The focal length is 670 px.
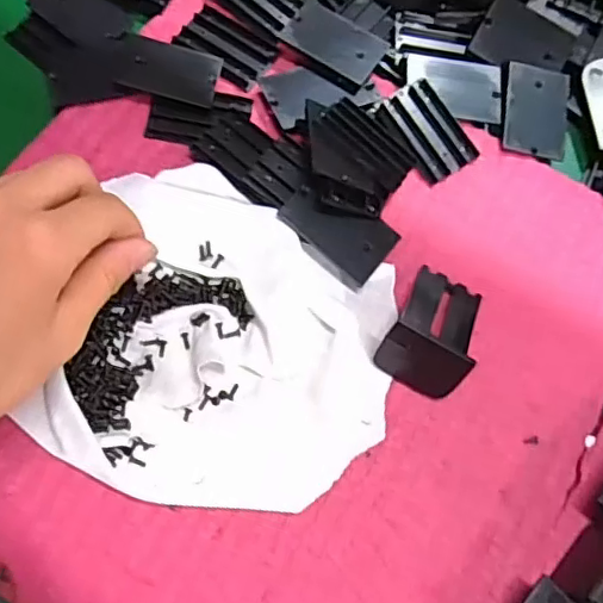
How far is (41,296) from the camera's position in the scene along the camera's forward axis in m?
0.23

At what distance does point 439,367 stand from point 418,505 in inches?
2.48

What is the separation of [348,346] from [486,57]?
19.6 cm

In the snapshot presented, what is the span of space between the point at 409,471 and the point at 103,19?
0.972ft

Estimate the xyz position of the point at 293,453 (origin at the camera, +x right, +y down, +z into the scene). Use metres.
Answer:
(-0.004, 0.069, 0.311)

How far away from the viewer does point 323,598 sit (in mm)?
295

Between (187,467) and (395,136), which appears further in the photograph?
(395,136)

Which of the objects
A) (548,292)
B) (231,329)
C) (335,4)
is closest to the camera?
(231,329)

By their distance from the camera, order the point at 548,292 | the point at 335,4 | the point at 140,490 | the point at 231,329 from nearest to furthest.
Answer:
the point at 140,490
the point at 231,329
the point at 548,292
the point at 335,4

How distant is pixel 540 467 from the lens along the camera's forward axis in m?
0.33

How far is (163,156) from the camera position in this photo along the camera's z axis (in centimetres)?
35.0

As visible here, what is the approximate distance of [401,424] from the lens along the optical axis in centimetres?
32.4

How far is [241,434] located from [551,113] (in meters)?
0.25

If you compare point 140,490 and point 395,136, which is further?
point 395,136

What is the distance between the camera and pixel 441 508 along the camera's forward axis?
0.32 m

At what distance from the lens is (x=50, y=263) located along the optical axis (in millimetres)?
231

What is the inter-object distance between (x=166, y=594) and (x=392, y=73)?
0.29 metres

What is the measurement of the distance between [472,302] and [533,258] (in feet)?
0.15

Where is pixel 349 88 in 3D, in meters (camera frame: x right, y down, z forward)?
(0.026, -0.119, 0.373)

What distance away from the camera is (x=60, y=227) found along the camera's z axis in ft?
0.77

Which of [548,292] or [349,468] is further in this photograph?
[548,292]

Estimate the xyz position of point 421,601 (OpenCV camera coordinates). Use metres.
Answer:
(0.050, 0.128, 0.302)

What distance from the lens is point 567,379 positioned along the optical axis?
34.5 centimetres
